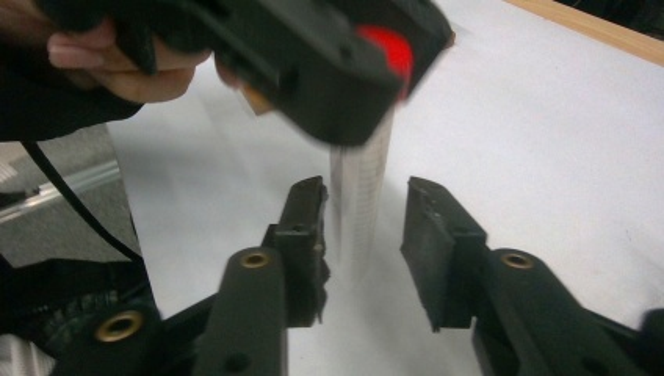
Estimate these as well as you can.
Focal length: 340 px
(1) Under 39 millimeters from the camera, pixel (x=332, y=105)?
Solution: Nope.
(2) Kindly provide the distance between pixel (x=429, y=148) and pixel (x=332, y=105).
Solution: 237 millimeters.
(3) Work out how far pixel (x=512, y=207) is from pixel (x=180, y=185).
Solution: 251 millimeters.
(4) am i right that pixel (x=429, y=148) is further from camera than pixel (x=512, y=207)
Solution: Yep.
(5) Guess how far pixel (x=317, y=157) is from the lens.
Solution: 283 millimeters.
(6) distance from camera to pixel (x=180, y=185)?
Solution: 268 millimeters.
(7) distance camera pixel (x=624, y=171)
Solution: 259 millimeters.
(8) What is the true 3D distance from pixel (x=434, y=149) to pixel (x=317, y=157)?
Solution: 98 millimeters.
